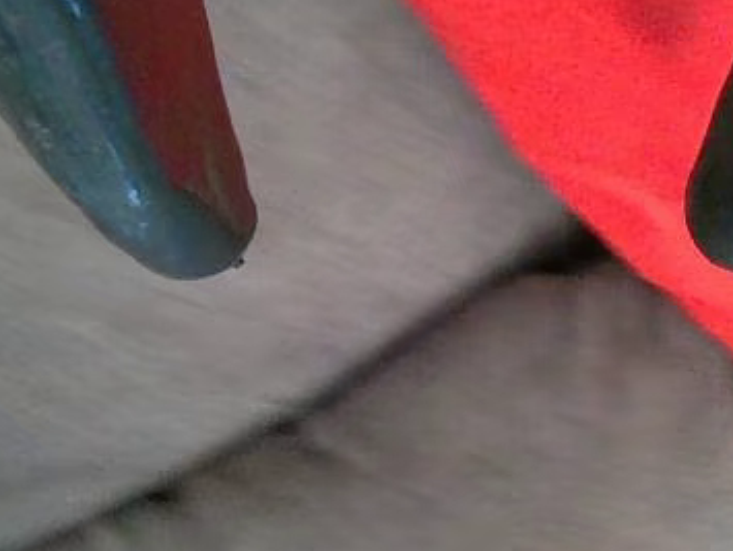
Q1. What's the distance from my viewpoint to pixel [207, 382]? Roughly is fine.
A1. 11 inches

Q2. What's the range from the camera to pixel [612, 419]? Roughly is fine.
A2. 10 inches

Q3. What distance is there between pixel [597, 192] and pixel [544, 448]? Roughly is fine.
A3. 3 inches

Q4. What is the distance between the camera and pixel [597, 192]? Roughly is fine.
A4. 8 inches

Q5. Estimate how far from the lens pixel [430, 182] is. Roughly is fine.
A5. 10 inches

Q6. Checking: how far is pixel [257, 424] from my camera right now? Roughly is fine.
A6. 12 inches

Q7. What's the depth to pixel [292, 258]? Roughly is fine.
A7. 10 inches

